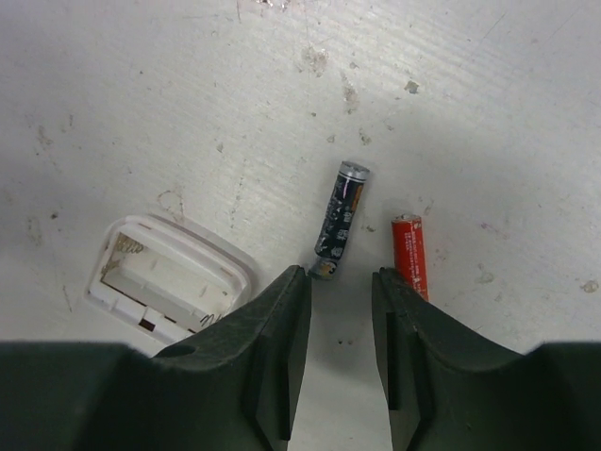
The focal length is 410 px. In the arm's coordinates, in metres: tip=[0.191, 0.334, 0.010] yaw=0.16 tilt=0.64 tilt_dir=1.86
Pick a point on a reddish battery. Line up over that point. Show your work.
Reddish battery: pixel (406, 225)
Where the gripper would land: (341, 272)
Error right in the picture: about 0.023 m
Error up in the picture: about 0.021 m
Picture right, in the arm's axes = (cos(yaw), sin(yaw)) = (cos(0.16), sin(0.16)) = (0.987, 0.159)
Picture up, in the arm's axes = (-sin(yaw), cos(yaw)) = (-0.159, 0.987)
Move = error right * picture right + error up * picture up = 0.023 * (0.987, 0.159) + 0.021 * (-0.159, 0.987) = (0.019, 0.024) m
Goal = tip + move = (0.191, 0.334) + (0.019, 0.024) = (0.210, 0.358) m
Length of the move = sqrt(0.019^2 + 0.024^2) = 0.031 m
Lined up to begin with (within 0.02 m)? 0.031 >= 0.02, so no
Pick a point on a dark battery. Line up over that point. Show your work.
Dark battery: pixel (353, 173)
Where the gripper would land: (341, 272)
Error right in the picture: about 0.005 m
Error up in the picture: about 0.037 m
Picture right, in the arm's axes = (cos(yaw), sin(yaw)) = (cos(0.16), sin(0.16)) = (0.987, 0.159)
Picture up, in the arm's axes = (-sin(yaw), cos(yaw)) = (-0.159, 0.987)
Move = error right * picture right + error up * picture up = 0.005 * (0.987, 0.159) + 0.037 * (-0.159, 0.987) = (-0.001, 0.037) m
Goal = tip + move = (0.191, 0.334) + (-0.001, 0.037) = (0.190, 0.371) m
Length of the move = sqrt((-0.001)^2 + 0.037^2) = 0.037 m
Lined up to begin with (within 0.02 m)? 0.037 >= 0.02, so no
